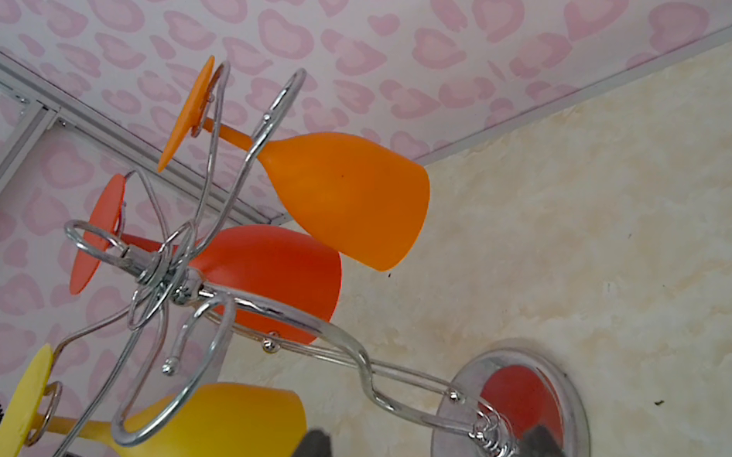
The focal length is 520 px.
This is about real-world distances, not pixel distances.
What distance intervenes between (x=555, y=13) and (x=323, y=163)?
1.075 ft

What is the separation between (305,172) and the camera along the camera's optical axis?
34.8 centimetres

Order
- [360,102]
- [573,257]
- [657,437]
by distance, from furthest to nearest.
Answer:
1. [360,102]
2. [573,257]
3. [657,437]

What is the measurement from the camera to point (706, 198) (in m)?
0.406

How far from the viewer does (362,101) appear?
2.290ft

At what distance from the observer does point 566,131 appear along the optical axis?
54.8 cm

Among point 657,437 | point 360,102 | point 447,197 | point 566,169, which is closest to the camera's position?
point 657,437

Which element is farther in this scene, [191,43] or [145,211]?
[145,211]

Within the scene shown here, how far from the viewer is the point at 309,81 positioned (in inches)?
27.17

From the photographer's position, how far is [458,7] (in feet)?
1.757

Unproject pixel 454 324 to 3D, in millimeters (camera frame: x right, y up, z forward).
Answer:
(96, -92, 558)

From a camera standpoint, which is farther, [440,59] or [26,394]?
[440,59]

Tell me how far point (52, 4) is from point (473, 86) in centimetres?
55.3

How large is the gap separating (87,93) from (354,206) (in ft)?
2.175

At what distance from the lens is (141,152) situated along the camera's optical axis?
2.979 feet

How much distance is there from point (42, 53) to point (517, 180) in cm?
69.1

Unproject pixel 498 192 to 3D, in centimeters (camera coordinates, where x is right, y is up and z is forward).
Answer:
(15.5, 4.0, 58.8)

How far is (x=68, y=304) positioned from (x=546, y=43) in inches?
29.74

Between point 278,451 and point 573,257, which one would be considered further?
point 573,257

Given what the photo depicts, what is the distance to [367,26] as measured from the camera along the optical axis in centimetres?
59.0

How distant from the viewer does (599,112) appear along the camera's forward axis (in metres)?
0.524

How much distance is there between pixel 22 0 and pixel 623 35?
745mm

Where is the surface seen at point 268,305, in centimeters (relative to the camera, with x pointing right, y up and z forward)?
(-5.0, -3.6, 28.8)
